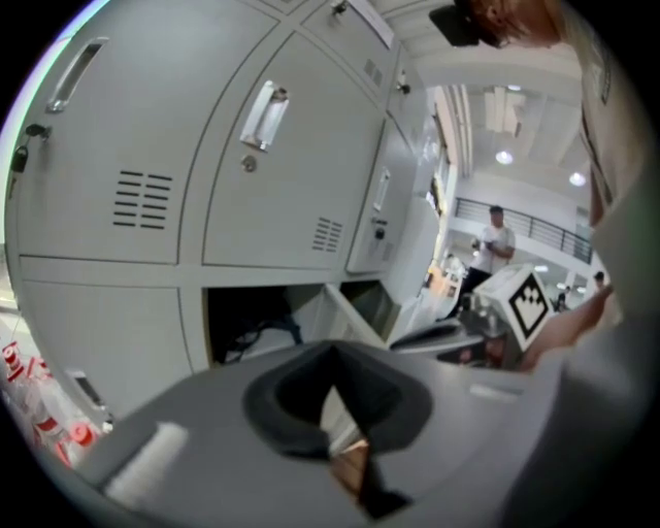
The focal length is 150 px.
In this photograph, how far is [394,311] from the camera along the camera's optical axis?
336 mm

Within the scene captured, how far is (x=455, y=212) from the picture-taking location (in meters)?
4.411

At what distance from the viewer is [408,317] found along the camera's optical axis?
895mm

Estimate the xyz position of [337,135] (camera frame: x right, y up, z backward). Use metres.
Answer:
(0.012, 0.243, -0.241)

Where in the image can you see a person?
(494, 242)

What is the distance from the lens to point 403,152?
1.325ft

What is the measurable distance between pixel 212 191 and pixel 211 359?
0.286 meters

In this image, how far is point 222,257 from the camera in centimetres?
18.4

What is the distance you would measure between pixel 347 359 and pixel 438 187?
4.690 meters

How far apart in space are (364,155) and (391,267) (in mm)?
428

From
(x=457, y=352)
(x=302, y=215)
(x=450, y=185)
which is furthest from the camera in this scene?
(x=450, y=185)

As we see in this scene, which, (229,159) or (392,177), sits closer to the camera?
(229,159)

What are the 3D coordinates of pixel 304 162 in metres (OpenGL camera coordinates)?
(-0.042, 0.165, -0.221)

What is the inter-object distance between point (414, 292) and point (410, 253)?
1.221 ft

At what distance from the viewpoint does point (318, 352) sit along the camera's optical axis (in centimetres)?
8.8

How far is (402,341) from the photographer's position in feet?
0.549

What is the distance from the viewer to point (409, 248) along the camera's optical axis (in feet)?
1.924
